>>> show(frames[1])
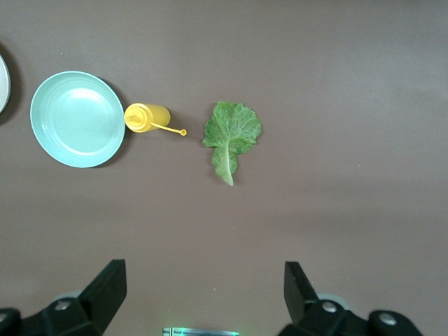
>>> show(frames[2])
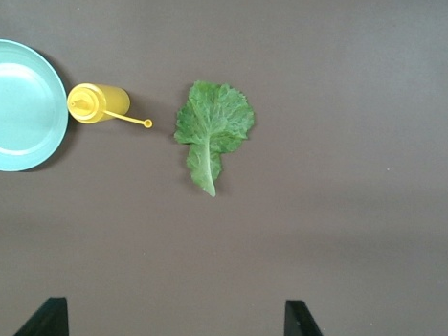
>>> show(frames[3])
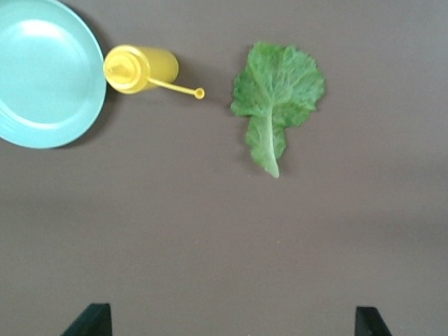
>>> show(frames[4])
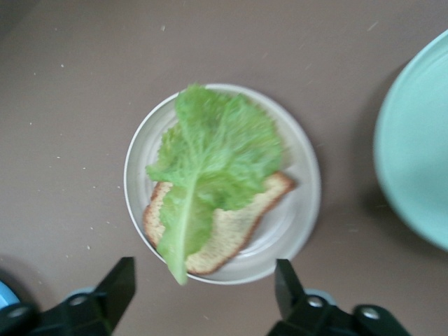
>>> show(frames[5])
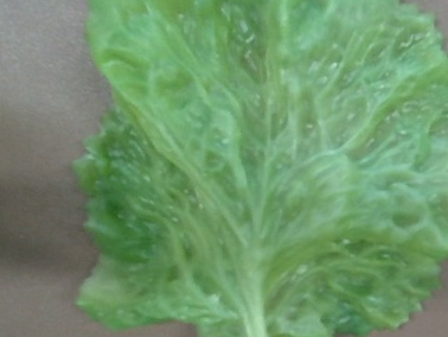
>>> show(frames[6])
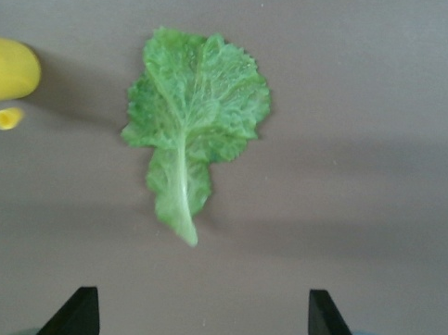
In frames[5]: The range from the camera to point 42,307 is 17.3 cm.
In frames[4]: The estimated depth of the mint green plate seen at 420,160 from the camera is 23.1 cm.
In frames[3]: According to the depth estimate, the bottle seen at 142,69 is 42.1 cm from the camera.
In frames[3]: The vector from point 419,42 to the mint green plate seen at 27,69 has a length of 52.0 cm.
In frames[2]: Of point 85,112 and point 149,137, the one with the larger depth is point 149,137.
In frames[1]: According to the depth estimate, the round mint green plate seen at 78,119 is 57.7 cm from the camera.
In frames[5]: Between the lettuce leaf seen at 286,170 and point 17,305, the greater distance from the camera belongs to point 17,305.
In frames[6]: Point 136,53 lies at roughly 29.9 cm from the camera.
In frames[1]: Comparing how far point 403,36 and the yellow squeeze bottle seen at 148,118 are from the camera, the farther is point 403,36.
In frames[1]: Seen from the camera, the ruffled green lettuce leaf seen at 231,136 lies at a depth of 56.7 cm.
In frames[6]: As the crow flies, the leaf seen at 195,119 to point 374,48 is 15.9 cm.
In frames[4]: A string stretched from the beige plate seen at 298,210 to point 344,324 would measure 15.9 cm.
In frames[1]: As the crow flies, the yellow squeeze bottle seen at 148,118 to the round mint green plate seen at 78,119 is 23.8 cm.
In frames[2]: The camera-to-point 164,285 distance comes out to 63.6 cm.
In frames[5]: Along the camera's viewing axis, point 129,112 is 13.9 cm out.
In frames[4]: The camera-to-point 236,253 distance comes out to 26.8 cm.
